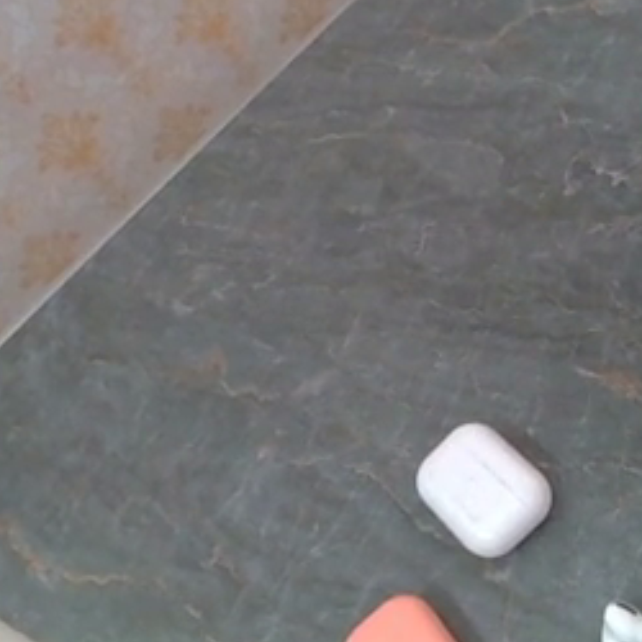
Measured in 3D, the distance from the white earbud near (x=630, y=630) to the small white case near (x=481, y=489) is 3.3 inches.
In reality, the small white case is 2.2 inches wide.
